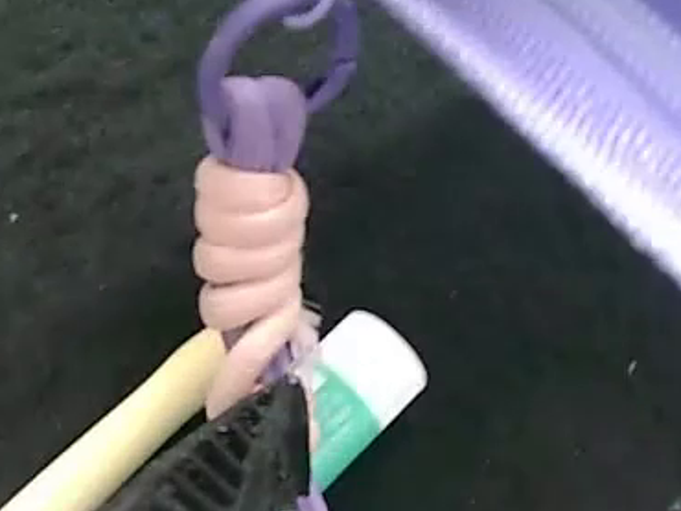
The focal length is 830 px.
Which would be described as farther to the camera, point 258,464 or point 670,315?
point 670,315

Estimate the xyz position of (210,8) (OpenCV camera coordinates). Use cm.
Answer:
(-2.9, -5.6, 19.5)

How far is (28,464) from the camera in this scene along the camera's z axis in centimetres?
15.3

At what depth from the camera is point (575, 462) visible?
0.549 ft

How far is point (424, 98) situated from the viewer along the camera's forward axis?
194mm

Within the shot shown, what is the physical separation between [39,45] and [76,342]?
6.7 centimetres

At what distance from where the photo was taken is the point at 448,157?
189mm

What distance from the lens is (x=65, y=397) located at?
159 mm

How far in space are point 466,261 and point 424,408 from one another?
0.034m

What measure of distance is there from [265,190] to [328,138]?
6.7cm

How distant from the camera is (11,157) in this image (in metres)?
0.175

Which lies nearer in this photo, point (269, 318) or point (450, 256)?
point (269, 318)

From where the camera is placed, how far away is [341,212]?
181 mm

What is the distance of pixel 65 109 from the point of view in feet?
0.592

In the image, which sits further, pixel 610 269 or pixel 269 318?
pixel 610 269

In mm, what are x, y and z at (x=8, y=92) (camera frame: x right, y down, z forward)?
(-69, -34, 180)

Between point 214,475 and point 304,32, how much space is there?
12.5cm

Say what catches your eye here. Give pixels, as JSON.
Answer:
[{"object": "zipper cord", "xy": [247, 243]}]
